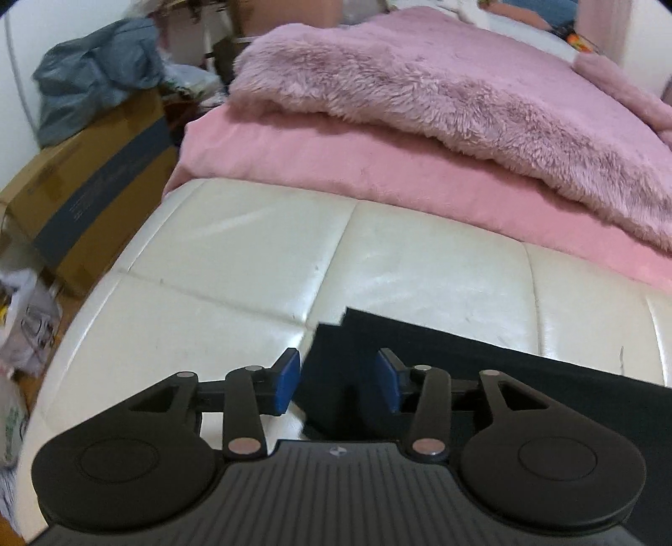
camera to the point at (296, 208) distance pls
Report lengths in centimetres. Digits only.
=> 31.3
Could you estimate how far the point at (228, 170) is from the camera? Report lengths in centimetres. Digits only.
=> 35.4
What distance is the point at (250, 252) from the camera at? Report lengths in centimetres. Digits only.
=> 27.7
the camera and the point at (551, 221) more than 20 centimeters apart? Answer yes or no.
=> yes
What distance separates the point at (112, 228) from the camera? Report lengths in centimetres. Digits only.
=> 81.1
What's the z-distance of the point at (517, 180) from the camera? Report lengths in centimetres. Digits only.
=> 31.3
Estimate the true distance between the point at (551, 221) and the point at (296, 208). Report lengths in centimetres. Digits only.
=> 29.9
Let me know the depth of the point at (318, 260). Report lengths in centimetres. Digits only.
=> 27.2
